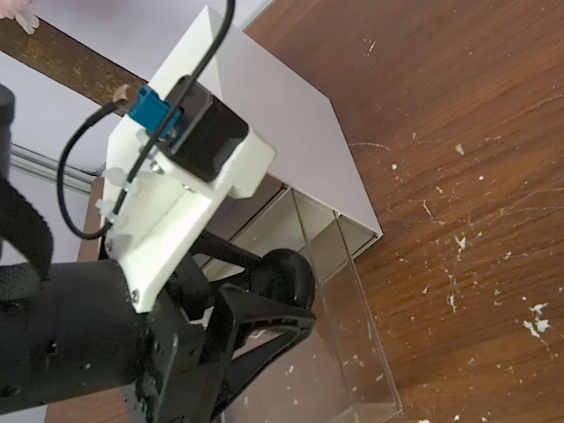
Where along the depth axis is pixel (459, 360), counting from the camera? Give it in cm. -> 28
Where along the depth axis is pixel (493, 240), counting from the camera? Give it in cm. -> 28
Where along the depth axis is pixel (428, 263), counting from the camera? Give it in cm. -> 31
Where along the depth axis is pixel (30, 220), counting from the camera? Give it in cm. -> 17
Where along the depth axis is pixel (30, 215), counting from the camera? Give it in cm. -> 17
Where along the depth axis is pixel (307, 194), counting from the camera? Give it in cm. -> 31
